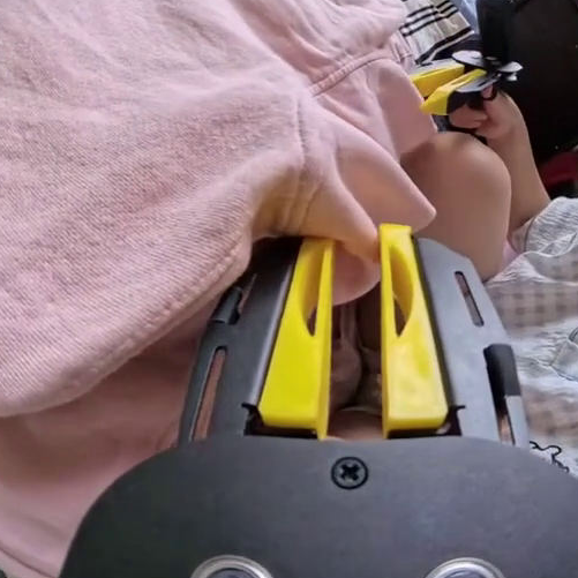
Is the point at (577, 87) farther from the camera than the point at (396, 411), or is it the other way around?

point at (577, 87)

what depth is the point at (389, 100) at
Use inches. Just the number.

10.3

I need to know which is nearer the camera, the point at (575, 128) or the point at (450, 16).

point at (450, 16)

